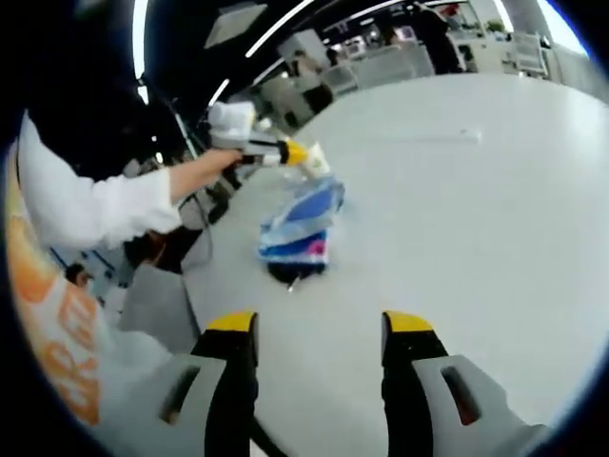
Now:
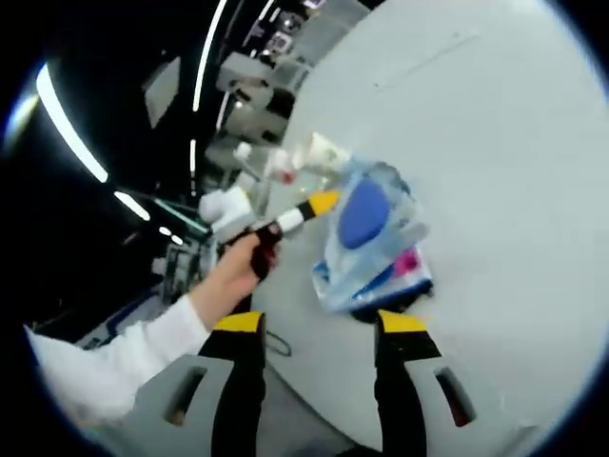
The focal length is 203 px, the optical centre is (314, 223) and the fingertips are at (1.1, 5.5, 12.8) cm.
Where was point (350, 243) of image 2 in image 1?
[291, 218]
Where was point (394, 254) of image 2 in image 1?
[310, 230]
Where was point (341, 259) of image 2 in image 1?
[280, 225]
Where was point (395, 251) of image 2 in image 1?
[311, 228]
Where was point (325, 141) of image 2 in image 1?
[320, 151]
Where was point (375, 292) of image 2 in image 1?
[290, 256]
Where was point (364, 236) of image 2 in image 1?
[301, 217]
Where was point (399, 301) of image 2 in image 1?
[299, 268]
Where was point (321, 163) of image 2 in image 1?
[307, 166]
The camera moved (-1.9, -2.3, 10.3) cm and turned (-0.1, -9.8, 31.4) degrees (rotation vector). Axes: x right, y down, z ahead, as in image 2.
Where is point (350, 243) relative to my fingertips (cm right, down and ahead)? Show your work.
In image 1: (291, 218)
Lens distortion: small
Without the rotation = (291, 218) rotated by (0.1, 9.8, -31.4) degrees = (325, 221)
Parallax in x = 325 - 350 = -25 px
Pixels from centre = 325 - 314 = 11 px
Depth = (focal length · move right - pixels from centre · move ahead) / parallax = (203 · (-1.9) - 11 · 10.3) / (-25) = (-385.7 - 113.3) / (-25) = -499 / (-25) = 20.0 cm
Right of the camera = (x - centre x) · depth / focal length = (350 - 314) · 20.0 / 203 = 3.5 cm
Down from the camera = (y - centre y) · depth / focal length = (243 - 223) · 20.0 / 203 = 2.0 cm
From the fingertips = (right, down, depth) - fingertips = (3.5, 2.0, 20.0) - (1.1, 5.5, 12.8) = (2.4, -3.5, 7.2) cm
Is that point where the fingertips would close? no
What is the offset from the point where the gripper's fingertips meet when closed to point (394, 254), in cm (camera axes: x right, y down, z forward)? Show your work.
In image 1: (310, 230)
Lens distortion: too large to triangulate
Estimated depth ≈ 13.6 cm
Right of the camera ≈ 5.7 cm
Down from the camera ≈ 2.2 cm
From the fingertips = (right, down, depth) - fingertips = (5.7, 2.2, 13.6) - (1.1, 5.5, 12.8) = (4.6, -3.3, 0.8) cm
Is that point where the fingertips would close? no
